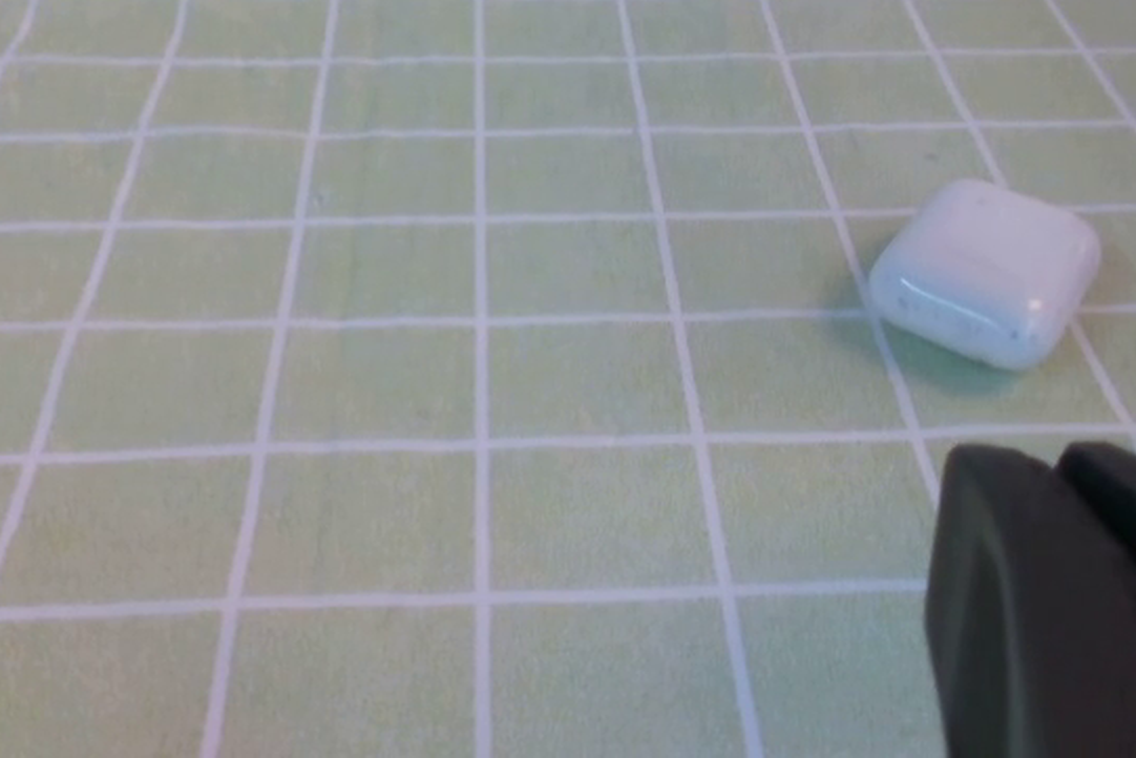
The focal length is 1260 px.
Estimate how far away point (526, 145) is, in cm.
36.2
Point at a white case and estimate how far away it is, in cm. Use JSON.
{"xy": [983, 271], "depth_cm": 29.3}
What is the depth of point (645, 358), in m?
0.300
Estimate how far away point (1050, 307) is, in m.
0.288
